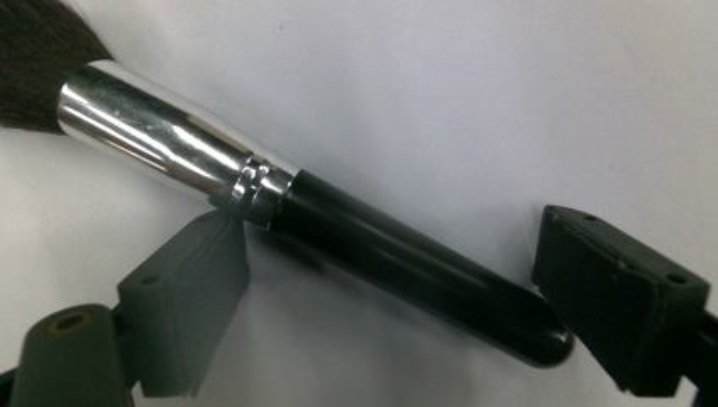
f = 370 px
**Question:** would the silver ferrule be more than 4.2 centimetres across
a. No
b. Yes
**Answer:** a

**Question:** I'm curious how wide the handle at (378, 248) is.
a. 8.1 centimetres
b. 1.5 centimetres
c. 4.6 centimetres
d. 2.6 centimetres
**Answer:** b

